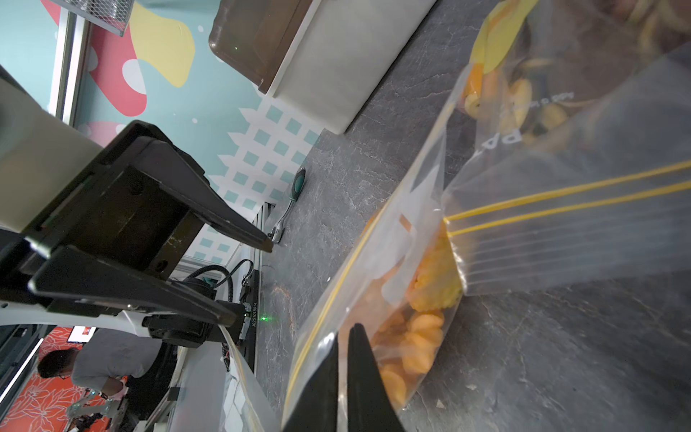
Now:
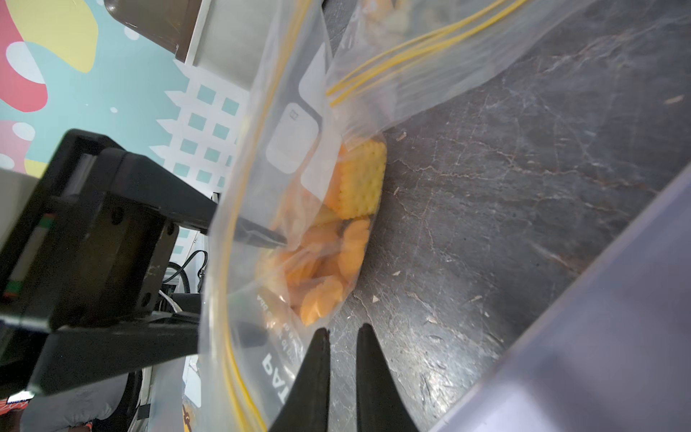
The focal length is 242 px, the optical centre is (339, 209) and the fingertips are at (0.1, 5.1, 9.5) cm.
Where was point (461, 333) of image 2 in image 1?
out of view
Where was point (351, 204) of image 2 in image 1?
[426, 296]
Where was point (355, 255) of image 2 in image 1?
[424, 358]
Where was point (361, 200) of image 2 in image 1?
[438, 294]
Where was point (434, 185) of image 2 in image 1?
[533, 302]
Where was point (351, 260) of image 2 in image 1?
[419, 362]
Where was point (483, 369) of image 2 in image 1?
out of view
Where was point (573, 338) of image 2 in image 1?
out of view
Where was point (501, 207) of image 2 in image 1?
[635, 373]
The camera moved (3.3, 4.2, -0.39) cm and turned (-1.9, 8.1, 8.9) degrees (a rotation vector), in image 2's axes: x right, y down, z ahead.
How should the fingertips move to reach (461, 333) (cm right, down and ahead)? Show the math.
Match in image 1: out of view, so can't triangulate
Depth ≈ 12.3 cm
Right of the camera ≈ 6.2 cm
Down from the camera ≈ 5.9 cm
Offset = (right, down, depth) − fingertips = (6.2, 5.9, 12.3) − (0.1, 5.1, 9.5) = (6.1, 0.8, 2.8) cm
Would the fingertips close on that exact spot? no
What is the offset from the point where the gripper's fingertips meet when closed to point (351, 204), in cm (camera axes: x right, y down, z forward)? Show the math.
Match in image 1: (426, 296)
Lens distortion: small, but non-square pixels can throw off triangulation
Depth ≈ 16.7 cm
Right of the camera = (x − centre x) × depth ÷ focal length = (351 − 339) × 16.7 ÷ 242 = 0.8 cm
Down from the camera = (y − centre y) × depth ÷ focal length = (204 − 209) × 16.7 ÷ 242 = -0.3 cm
Offset = (right, down, depth) − fingertips = (0.8, -0.3, 16.7) − (0.1, 5.1, 9.5) = (0.7, -5.4, 7.2) cm
Would the fingertips close on that exact spot? no
